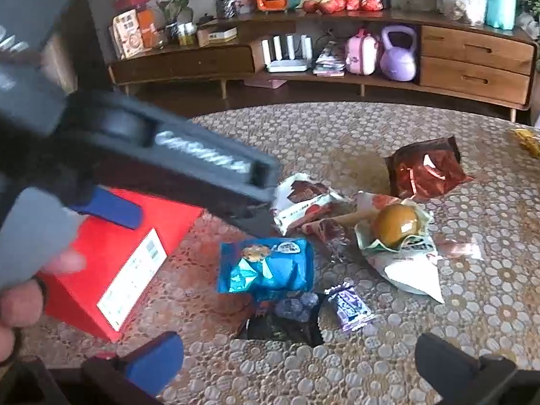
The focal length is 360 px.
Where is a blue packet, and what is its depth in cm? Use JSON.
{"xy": [264, 267], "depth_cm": 29.4}
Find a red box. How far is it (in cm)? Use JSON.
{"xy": [108, 246], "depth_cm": 27.2}
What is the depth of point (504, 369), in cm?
7.8
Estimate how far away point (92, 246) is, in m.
0.25
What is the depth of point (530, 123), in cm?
140.6
